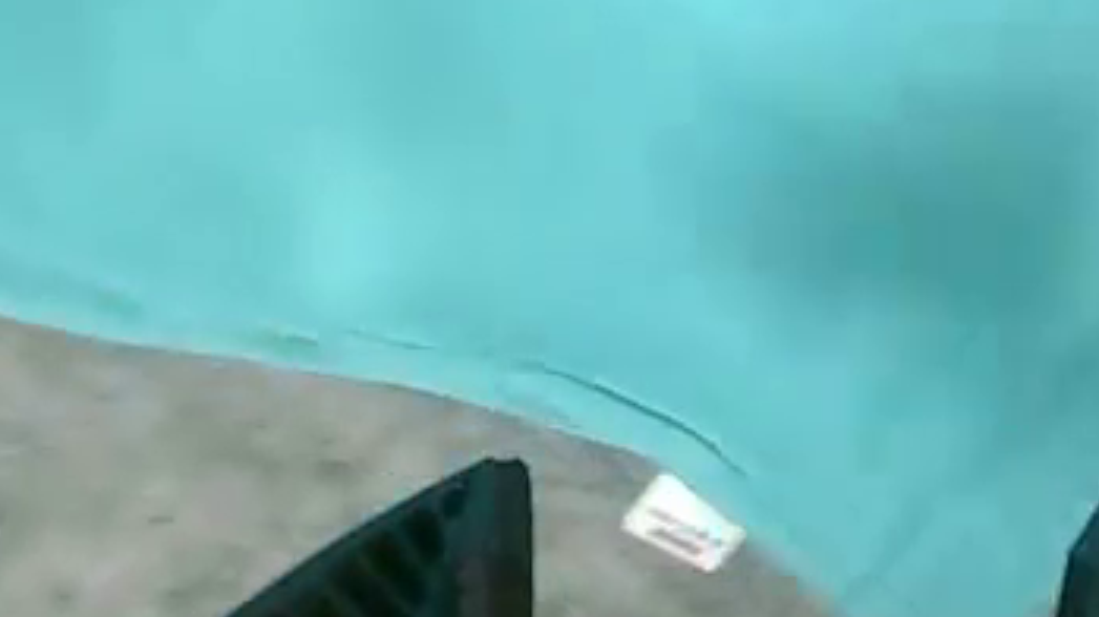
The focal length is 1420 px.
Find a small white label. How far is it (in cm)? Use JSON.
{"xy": [678, 530], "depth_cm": 19.6}
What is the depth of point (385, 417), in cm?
18.9
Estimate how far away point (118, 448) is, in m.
0.191
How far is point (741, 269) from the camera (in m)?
0.179
